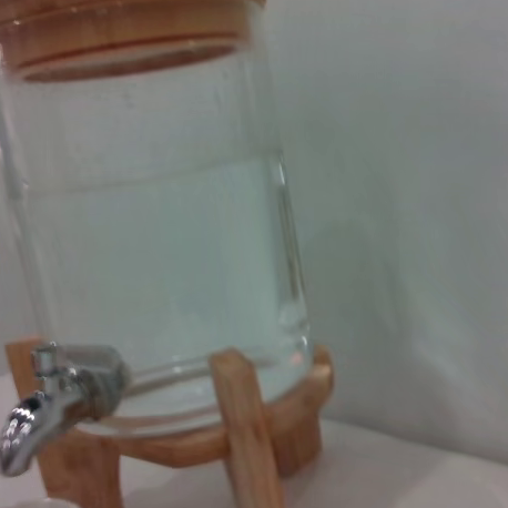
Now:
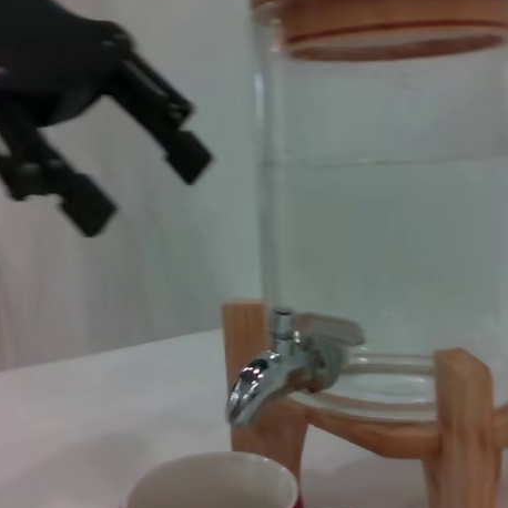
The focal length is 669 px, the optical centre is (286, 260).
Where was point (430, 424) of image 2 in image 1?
[217, 425]
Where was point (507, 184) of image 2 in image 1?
[248, 185]
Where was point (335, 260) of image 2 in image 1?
[95, 284]
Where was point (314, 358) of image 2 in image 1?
[89, 388]
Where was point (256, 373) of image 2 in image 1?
[26, 414]
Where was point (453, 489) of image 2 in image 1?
[242, 485]
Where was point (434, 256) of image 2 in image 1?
[191, 265]
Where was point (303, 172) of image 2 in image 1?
[46, 201]
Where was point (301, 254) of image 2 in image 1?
[61, 284]
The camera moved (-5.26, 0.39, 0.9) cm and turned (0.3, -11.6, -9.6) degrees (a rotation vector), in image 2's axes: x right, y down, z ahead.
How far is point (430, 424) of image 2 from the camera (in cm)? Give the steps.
Match in image 1: (217, 425)
Lens distortion: small
Without the rotation = (217, 425) rotated by (-0.3, 11.6, 9.6) degrees = (325, 426)
Parallax in x = 325 - 430 = -105 px
Pixels from centre = 325 - 286 = 39 px
Depth = (focal length * move right - pixels from centre * move ahead) / parallax = (669 * (-5.26) - 39 * 0.9) / (-105) = (-3518.94 - 35.1) / (-105) = -3554.04 / (-105) = 33.8 cm
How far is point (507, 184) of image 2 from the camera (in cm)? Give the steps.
Match in image 1: (248, 185)
Lens distortion: small
Without the rotation = (248, 185) rotated by (-0.3, 11.6, 9.6) degrees = (397, 194)
Parallax in x = 397 - 507 = -110 px
Pixels from centre = 397 - 286 = 111 px
Depth = (focal length * move right - pixels from centre * move ahead) / parallax = (669 * (-5.26) - 111 * 0.9) / (-110) = (-3518.94 - 99.9) / (-110) = -3618.84 / (-110) = 32.9 cm
